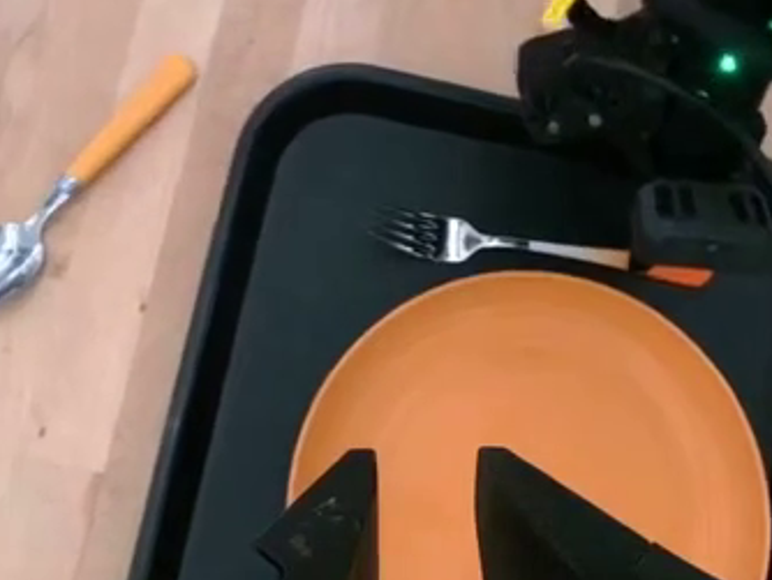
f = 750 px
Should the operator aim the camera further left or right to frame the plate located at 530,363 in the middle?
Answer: Right.
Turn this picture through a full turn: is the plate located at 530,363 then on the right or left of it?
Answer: Right.
